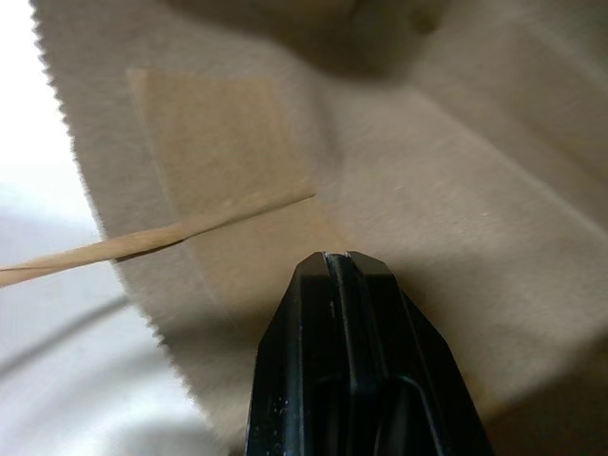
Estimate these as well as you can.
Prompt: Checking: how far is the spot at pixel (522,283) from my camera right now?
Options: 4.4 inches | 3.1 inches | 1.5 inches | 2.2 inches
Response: 4.4 inches

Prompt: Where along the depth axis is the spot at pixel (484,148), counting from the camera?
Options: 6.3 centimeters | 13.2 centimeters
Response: 13.2 centimeters

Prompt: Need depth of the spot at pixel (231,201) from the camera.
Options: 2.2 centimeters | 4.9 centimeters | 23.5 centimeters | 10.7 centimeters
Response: 10.7 centimeters

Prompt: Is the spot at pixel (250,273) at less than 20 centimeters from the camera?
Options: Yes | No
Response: Yes

